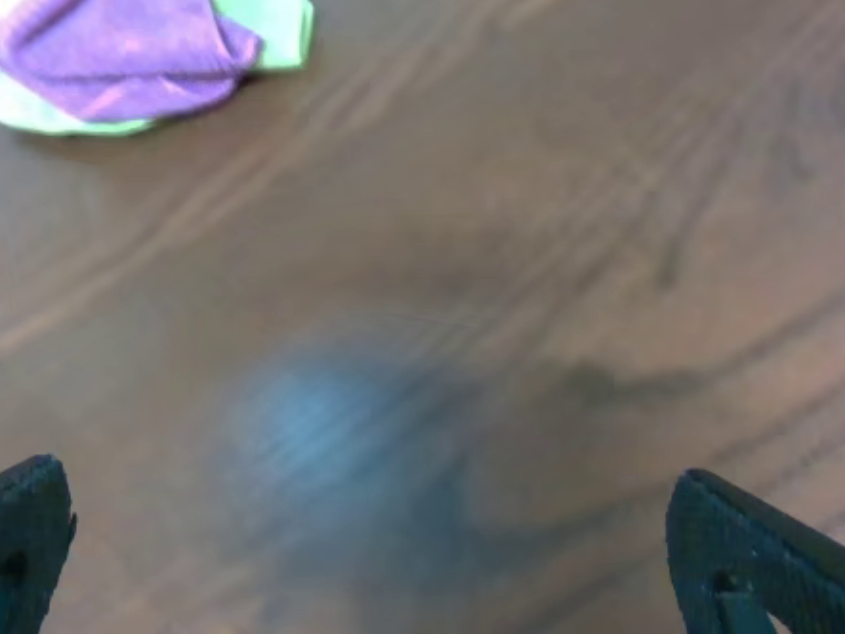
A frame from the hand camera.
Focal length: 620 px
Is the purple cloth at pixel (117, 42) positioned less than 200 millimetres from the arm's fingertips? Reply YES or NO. NO
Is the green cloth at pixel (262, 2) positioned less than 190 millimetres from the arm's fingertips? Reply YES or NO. NO
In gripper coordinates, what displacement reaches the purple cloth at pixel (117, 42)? left 146 millimetres, up 52 millimetres and forward 312 millimetres
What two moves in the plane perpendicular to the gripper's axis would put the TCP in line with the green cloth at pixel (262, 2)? left 67 millimetres and up 73 millimetres
